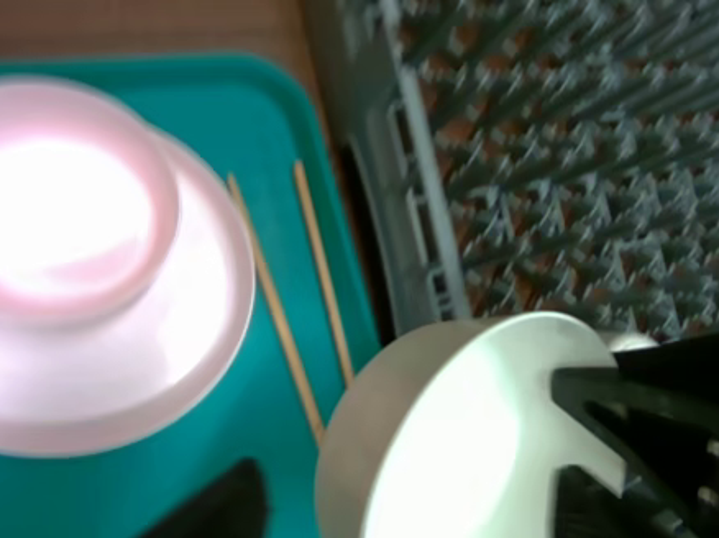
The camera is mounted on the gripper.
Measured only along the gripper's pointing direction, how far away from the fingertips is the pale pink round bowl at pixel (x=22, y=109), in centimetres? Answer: 22.4 centimetres
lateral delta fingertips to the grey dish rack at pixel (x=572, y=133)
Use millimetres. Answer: 135 millimetres right
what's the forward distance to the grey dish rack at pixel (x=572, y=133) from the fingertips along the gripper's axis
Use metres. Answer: 0.396 metres
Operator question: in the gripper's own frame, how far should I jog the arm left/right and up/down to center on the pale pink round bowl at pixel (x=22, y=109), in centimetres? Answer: 20.6 centimetres left and 3.9 centimetres up
